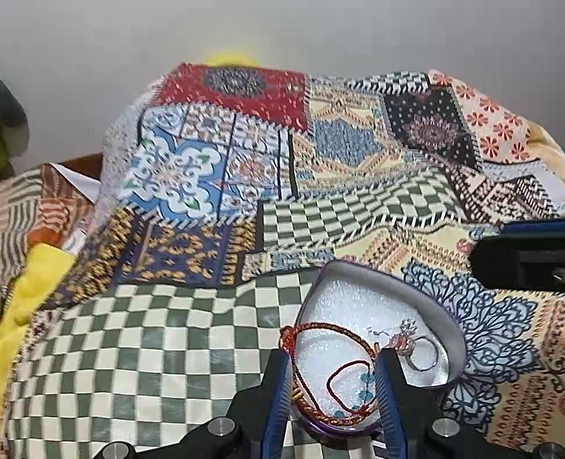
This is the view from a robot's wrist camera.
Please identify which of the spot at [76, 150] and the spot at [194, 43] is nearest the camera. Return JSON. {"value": "spot at [194, 43]"}
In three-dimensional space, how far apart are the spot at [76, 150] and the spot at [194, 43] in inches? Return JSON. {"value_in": 26.5}
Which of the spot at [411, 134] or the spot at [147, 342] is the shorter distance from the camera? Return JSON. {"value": "spot at [147, 342]"}
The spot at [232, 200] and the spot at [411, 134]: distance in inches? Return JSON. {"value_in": 13.8}
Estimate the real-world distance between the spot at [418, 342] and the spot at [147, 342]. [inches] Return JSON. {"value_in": 6.4}
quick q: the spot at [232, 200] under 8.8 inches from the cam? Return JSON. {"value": false}
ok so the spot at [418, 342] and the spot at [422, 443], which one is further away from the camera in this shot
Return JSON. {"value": "spot at [418, 342]"}
